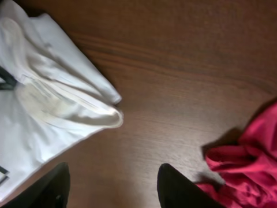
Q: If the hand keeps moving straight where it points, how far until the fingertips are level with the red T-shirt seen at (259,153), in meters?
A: about 0.137 m
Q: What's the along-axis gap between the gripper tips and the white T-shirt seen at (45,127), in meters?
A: about 0.163 m
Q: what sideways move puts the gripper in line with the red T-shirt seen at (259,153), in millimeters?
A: 205 mm to the right
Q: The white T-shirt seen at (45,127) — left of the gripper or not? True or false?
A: true
